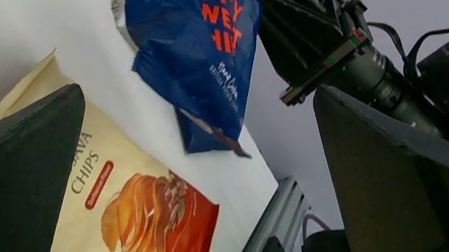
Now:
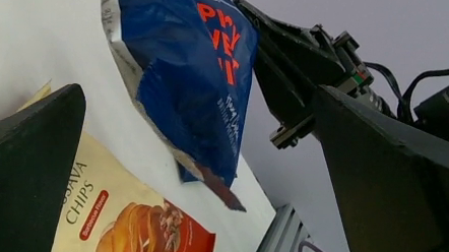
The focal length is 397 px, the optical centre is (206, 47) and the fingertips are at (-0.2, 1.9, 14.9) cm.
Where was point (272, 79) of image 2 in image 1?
[277, 45]
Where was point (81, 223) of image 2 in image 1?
[87, 192]
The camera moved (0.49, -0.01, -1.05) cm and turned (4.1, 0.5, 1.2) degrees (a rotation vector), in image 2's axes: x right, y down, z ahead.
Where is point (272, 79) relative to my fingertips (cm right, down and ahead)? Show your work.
In image 1: (277, 45)
Lens distortion: small
Corrected for the turn = (277, 45) rotated by (-4.1, -0.5, -1.2) degrees = (274, 72)
Shift in y = 72 − 79 = -7 px, too small to triangulate
Depth by eye ≈ 25.4 cm
Right of the camera = (x − centre x) × depth / focal length = (272 − 206) × 25.4 / 397 = 4.2 cm
Down from the camera = (y − centre y) × depth / focal length = (79 − 47) × 25.4 / 397 = 2.0 cm
From the fingertips = (right, down, depth) − fingertips = (4.2, 2.0, 25.4) − (-0.2, 1.9, 14.9) = (4.4, 0.1, 10.5) cm
Between the fingers? no
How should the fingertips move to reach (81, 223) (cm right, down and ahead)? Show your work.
In image 1: (87, 192)
Lens distortion: small
Corrected for the turn = (87, 192) rotated by (-4.1, -0.5, -1.2) degrees = (83, 228)
Shift in y = 228 − 223 = 5 px, too small to triangulate
Depth by eye ≈ 34.2 cm
Right of the camera ≈ -10.9 cm
Down from the camera ≈ 15.3 cm
From the fingertips = (right, down, depth) − fingertips = (-10.9, 15.3, 34.2) − (-0.2, 1.9, 14.9) = (-10.7, 13.4, 19.3) cm
Between the fingers? no
